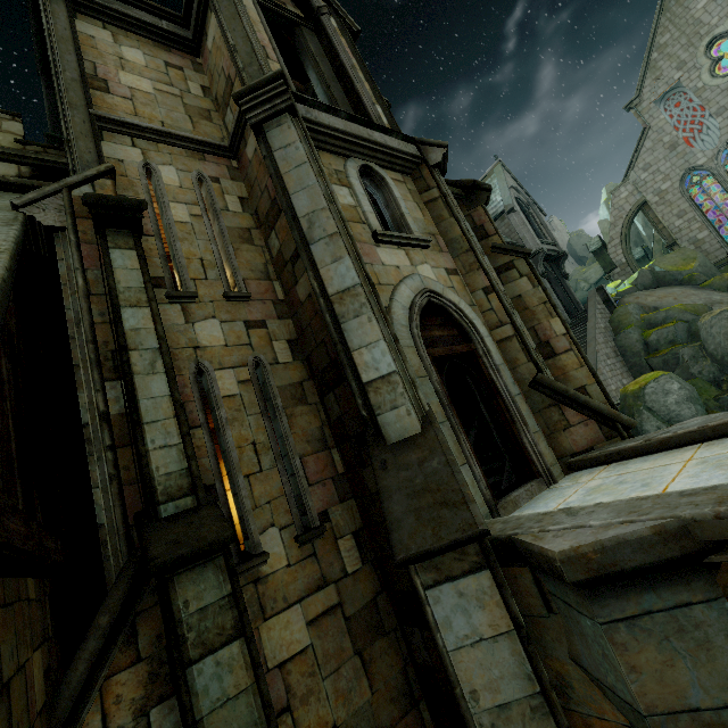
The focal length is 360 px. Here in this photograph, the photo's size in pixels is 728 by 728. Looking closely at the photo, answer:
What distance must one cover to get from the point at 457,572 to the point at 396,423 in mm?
1746

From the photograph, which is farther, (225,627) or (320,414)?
(320,414)

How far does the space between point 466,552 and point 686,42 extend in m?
40.1

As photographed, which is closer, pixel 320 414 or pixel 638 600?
pixel 638 600

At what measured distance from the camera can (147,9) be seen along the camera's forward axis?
8.63 metres

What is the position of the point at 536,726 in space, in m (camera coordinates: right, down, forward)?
(1.56, 3.28, 3.30)

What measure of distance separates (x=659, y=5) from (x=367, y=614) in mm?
42721

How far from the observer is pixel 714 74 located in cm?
2520

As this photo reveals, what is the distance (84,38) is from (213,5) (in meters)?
2.76

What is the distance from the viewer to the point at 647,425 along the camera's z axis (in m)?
15.1

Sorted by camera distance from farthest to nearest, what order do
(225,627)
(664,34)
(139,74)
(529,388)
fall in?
(664,34)
(139,74)
(529,388)
(225,627)

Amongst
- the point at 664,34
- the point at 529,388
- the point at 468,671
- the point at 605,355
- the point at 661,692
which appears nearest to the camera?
the point at 661,692

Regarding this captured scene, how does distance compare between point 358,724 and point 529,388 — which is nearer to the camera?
point 358,724

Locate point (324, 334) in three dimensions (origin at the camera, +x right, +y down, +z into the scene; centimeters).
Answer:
(-68, -50, 633)

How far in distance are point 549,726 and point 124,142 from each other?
34.3 feet

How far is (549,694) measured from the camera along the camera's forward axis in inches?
130

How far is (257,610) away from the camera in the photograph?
15.8 feet

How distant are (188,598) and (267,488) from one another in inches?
73.4

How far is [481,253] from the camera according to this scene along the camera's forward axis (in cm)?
798

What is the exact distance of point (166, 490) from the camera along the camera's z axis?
4.41 meters

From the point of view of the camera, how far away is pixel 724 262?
2552 cm

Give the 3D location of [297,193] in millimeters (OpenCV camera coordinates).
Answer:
(-1048, -2679, 5734)

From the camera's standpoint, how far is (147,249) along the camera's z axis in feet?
20.5
